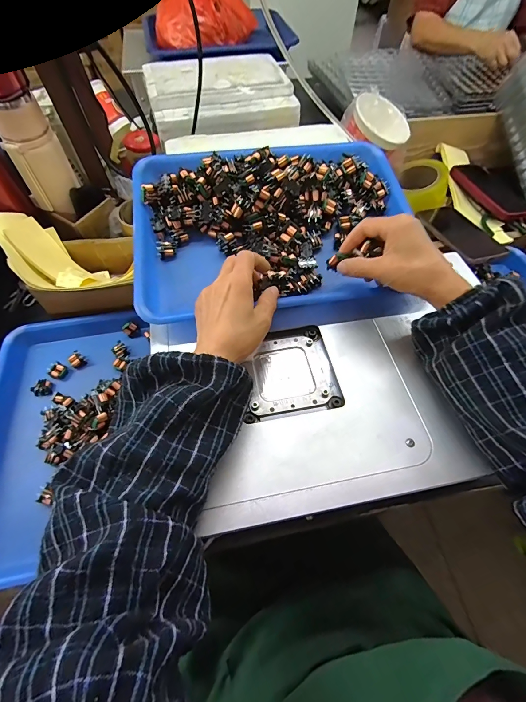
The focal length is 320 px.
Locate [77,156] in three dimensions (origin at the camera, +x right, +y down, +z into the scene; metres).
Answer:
(-0.326, -0.342, 0.568)

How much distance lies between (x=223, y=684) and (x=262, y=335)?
36.5 centimetres

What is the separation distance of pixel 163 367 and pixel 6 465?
319mm

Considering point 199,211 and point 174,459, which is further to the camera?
point 199,211

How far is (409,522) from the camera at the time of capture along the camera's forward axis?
1016mm

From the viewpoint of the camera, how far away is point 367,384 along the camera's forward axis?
0.32 m

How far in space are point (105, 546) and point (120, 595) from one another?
0.03m

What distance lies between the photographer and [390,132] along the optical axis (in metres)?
0.61

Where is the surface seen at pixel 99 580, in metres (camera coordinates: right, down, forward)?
(-0.088, 0.123, 0.174)

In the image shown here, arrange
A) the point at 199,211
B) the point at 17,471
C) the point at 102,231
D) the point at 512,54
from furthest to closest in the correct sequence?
1. the point at 512,54
2. the point at 102,231
3. the point at 17,471
4. the point at 199,211

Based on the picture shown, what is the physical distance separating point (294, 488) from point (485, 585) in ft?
3.38

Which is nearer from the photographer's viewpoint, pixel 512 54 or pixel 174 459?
pixel 174 459

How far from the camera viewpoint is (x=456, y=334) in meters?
0.29

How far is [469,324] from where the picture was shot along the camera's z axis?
280 mm

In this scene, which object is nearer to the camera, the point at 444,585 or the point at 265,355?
the point at 265,355

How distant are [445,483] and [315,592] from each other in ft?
0.80

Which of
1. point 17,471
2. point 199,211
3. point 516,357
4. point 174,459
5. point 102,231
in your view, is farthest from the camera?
point 102,231

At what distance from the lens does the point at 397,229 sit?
0.955ft

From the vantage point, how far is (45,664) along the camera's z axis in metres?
0.14

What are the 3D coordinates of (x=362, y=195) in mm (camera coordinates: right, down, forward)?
(128, -199, 416)

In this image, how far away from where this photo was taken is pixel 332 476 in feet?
0.87

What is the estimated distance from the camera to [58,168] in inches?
19.49

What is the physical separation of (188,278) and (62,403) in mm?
233
